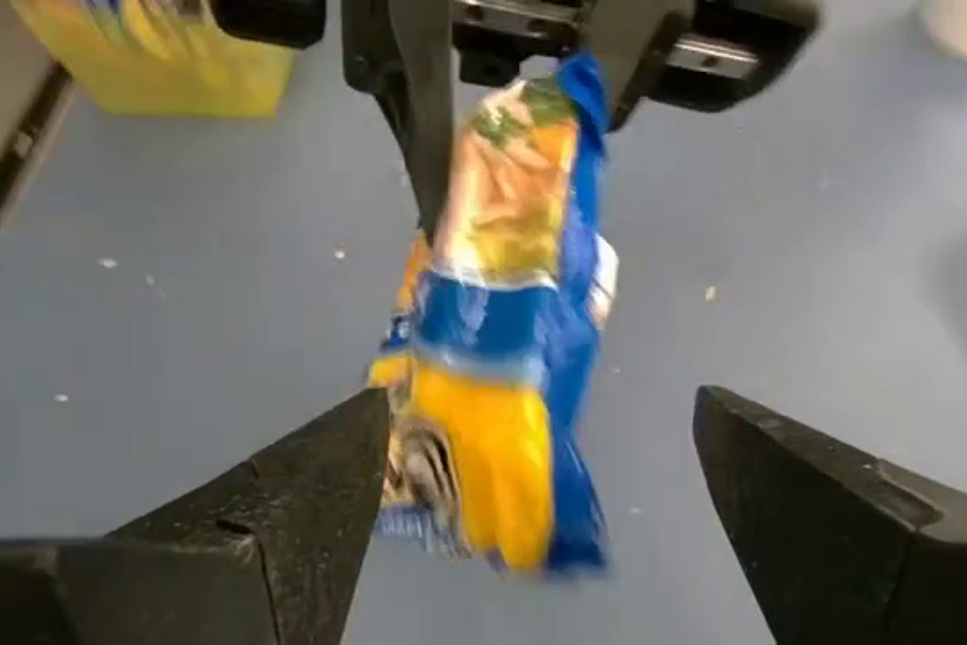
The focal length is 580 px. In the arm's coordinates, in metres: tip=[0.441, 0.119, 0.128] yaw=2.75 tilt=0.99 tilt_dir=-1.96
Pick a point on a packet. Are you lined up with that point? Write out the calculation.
Packet: pixel (505, 323)
Going straight down, the gripper lands at: (551, 449)
Gap right in the picture: about -0.010 m
Gap up in the picture: about 0.019 m
Picture right, in the arm's axes = (cos(yaw), sin(yaw)) = (cos(2.75), sin(2.75)) = (-0.924, 0.382)
Picture up, in the arm's axes = (-sin(yaw), cos(yaw)) = (-0.382, -0.924)
Move = gap right * picture right + gap up * picture up = -0.010 * (-0.924, 0.382) + 0.019 * (-0.382, -0.924) = (0.002, -0.021) m
Target = tip + move = (0.441, 0.119) + (0.002, -0.021) = (0.443, 0.098) m
Distance to move = sqrt(0.002^2 + (-0.021)^2) = 0.021 m
Lined up (within 0.02 m)? 0.021 >= 0.02, so no
